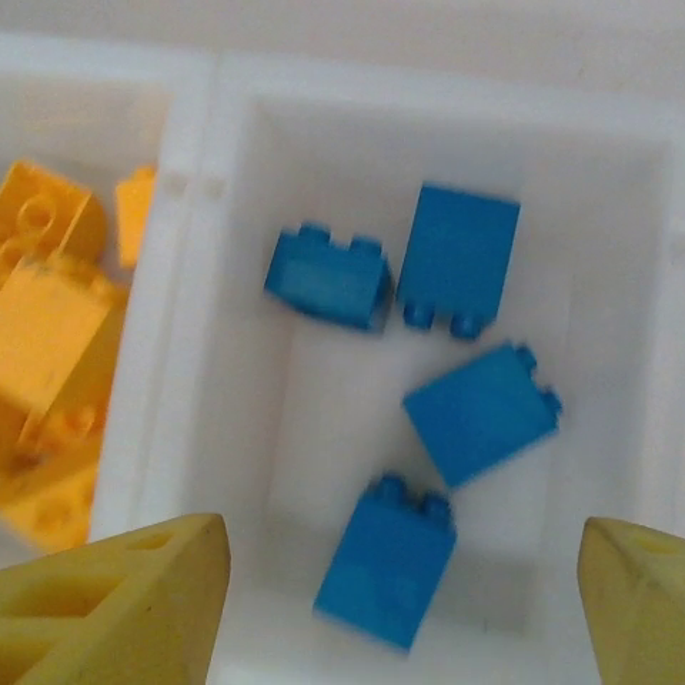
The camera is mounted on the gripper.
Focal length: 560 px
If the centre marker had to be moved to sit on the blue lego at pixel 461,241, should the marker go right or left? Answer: right
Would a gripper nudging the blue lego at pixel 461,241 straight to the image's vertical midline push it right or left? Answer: left
